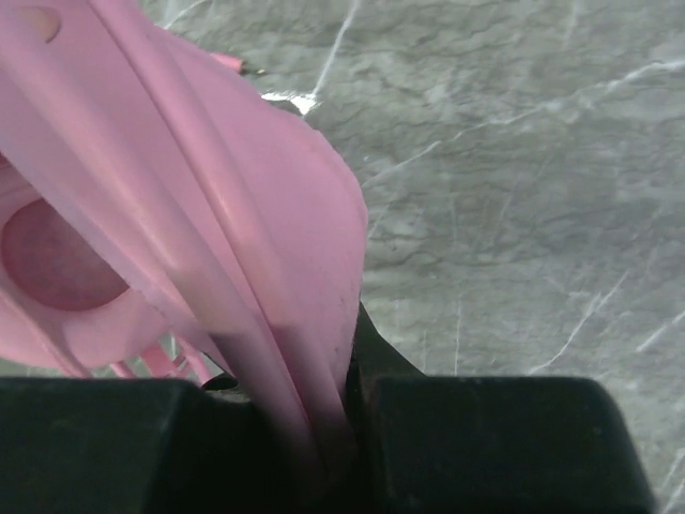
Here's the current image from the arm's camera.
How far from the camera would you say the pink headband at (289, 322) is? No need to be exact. 3 inches
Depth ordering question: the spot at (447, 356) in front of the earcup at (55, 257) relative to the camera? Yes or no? No
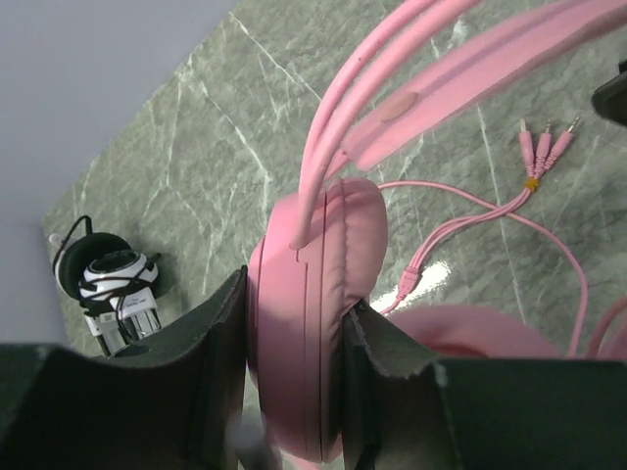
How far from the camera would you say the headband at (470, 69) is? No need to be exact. 4 inches
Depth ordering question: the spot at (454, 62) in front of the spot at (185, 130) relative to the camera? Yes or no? Yes
